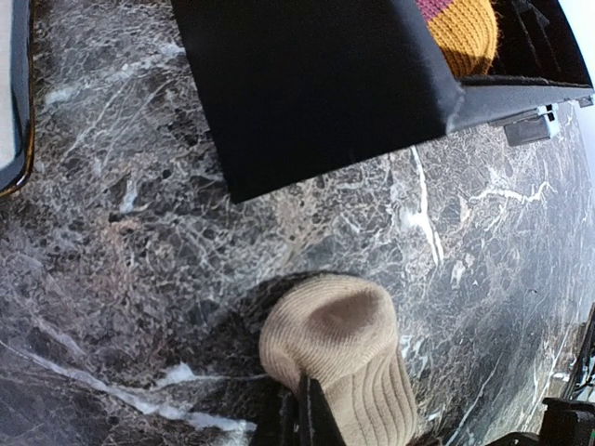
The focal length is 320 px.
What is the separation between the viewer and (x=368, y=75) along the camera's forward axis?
0.040 metres

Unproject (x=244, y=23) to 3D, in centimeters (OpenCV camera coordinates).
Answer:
(-1.0, -4.4, 6.0)

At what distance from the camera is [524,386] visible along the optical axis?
0.216m

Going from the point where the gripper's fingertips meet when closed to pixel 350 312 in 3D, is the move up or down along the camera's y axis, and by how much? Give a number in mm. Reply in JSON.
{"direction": "up", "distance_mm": 24}

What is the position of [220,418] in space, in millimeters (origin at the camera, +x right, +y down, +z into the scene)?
(-23, 65, 92)

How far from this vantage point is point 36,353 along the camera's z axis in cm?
6.7

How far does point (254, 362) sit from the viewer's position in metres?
0.099

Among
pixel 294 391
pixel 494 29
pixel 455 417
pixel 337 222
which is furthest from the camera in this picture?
pixel 455 417

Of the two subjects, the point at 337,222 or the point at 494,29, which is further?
the point at 337,222

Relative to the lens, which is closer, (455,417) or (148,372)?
(148,372)

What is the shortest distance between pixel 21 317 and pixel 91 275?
0.086ft

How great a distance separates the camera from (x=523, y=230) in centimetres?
21.0

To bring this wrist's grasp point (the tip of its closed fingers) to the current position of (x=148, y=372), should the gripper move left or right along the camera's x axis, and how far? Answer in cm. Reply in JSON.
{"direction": "left", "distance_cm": 4.5}

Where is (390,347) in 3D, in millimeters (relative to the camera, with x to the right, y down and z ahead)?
(39, 48, 114)

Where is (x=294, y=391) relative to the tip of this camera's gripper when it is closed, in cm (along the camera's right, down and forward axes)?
(-0.1, -0.2, -0.2)

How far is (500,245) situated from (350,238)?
0.447ft

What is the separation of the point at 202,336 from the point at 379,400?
2.89 inches

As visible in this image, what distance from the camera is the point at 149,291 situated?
0.085 meters

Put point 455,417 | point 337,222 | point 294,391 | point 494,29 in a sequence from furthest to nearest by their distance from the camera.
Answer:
point 455,417 > point 337,222 > point 294,391 > point 494,29

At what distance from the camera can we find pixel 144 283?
0.085 metres

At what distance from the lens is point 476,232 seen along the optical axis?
168mm

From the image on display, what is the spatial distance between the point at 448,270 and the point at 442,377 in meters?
0.060

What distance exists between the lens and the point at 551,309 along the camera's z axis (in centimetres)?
25.1

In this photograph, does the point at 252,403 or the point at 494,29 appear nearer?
the point at 494,29

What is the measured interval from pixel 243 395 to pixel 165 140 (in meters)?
0.086

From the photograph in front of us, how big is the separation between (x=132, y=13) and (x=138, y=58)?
2.0 centimetres

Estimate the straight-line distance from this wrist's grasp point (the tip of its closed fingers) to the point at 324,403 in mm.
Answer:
20
